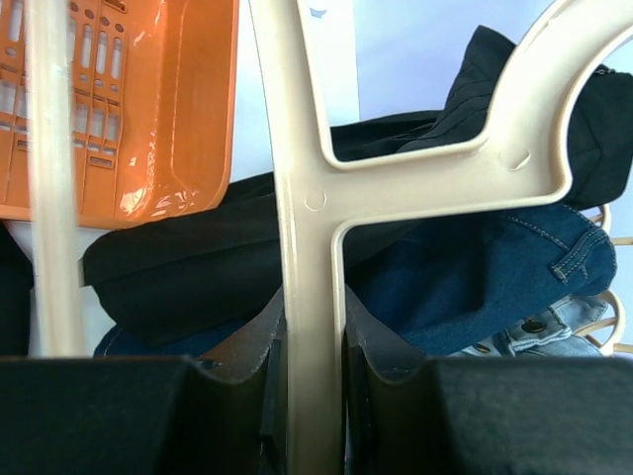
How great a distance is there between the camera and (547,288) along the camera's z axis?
10.08 inches

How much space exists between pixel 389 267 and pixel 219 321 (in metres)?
0.144

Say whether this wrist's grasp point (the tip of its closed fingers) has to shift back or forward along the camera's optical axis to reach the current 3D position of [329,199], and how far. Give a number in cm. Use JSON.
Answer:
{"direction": "back", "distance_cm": 5.1}

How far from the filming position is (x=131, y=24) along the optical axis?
46.9 centimetres

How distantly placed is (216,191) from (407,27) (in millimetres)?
577

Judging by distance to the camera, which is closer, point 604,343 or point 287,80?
point 287,80

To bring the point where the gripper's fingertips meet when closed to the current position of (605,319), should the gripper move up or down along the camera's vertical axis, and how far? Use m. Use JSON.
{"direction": "down", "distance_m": 0.047}

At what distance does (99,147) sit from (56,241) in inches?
14.05

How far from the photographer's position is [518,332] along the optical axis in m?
0.291

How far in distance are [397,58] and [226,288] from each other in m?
0.663

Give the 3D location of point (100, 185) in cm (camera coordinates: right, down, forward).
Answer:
(-24.8, -6.3, 43.2)

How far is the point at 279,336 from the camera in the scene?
9.2 cm

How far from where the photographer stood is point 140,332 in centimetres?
29.0

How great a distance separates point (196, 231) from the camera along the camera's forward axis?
25.0 cm

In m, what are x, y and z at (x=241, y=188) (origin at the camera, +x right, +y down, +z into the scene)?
(-0.086, -0.058, 0.424)

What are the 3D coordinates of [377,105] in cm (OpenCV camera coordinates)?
(11.6, -27.7, 78.6)

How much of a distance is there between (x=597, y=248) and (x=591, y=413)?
298 mm

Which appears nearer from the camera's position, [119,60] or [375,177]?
[375,177]

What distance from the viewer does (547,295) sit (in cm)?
25.6

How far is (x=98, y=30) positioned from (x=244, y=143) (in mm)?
229

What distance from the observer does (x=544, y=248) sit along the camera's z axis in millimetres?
269

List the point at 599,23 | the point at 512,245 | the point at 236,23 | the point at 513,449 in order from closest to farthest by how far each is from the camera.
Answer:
the point at 513,449
the point at 599,23
the point at 512,245
the point at 236,23

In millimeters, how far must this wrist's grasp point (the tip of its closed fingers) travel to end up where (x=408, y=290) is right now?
154

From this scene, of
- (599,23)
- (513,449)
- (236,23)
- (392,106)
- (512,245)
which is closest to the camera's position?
(513,449)

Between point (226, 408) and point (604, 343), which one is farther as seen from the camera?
point (604, 343)

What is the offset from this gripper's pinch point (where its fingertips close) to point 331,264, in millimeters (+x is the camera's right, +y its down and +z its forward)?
(5, -13, -50)

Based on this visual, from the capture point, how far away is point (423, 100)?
2.334 feet
